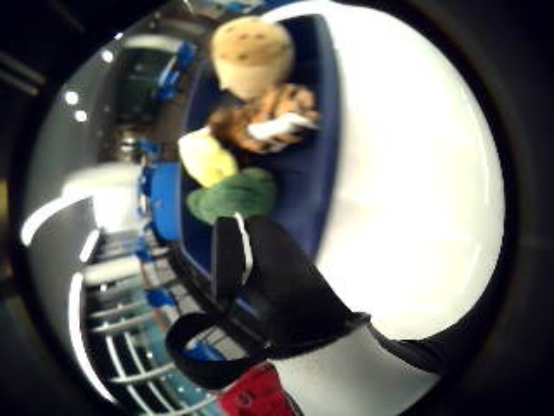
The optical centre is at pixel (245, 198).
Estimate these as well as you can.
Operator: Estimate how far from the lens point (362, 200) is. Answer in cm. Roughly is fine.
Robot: The camera is 14 centimeters from point (362, 200).
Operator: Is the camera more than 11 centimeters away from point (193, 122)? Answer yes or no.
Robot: Yes
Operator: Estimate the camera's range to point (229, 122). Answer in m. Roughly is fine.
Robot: Around 0.17 meters.
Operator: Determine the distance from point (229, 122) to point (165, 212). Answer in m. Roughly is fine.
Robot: It comes to 0.68 meters.
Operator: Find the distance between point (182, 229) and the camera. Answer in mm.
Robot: Roughly 253 millimeters from the viewpoint.
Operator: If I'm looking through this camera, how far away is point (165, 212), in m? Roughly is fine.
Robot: The camera is 0.67 meters from point (165, 212).
